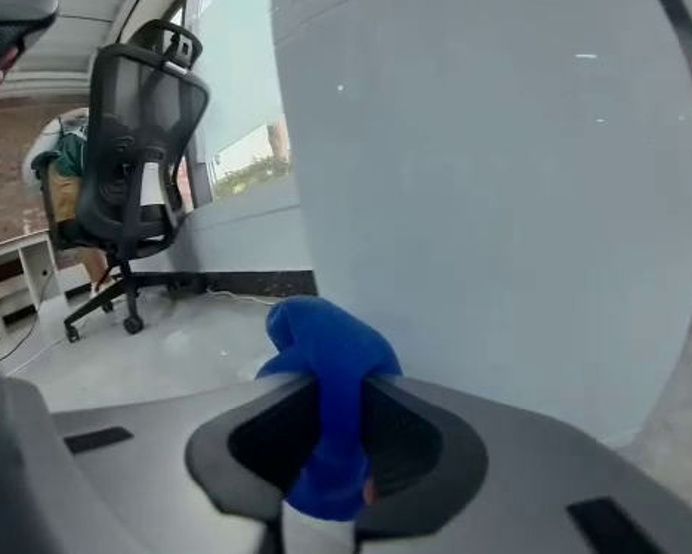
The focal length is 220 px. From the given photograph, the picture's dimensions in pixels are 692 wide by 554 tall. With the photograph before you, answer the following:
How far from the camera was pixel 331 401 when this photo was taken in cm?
9.8

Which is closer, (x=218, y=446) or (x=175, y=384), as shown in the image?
(x=218, y=446)

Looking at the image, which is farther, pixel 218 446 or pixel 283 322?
pixel 283 322

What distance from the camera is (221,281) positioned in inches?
35.22

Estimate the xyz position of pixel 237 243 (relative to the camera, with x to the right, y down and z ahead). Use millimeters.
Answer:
(-399, -122, 767)

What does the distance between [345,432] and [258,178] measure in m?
1.252

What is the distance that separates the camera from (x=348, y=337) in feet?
0.339

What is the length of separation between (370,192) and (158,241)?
0.979 m

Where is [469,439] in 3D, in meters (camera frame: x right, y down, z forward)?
(0.034, 0.046, 0.051)

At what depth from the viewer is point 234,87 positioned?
0.940 metres

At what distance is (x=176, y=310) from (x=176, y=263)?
450 mm

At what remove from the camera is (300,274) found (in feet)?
2.223

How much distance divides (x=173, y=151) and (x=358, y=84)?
3.308ft

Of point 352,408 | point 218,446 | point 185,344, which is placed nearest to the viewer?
point 218,446

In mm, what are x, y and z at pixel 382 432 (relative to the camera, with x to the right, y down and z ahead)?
(16, 68, 87)

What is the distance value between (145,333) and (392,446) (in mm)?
870

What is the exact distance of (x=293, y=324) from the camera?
10.9 centimetres

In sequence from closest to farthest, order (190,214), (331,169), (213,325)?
(331,169), (213,325), (190,214)

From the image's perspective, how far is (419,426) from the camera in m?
0.067

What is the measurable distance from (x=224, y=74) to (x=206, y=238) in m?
1.050

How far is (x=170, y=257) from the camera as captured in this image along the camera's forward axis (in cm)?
109.5

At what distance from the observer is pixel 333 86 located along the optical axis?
0.114 meters

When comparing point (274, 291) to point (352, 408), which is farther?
point (274, 291)
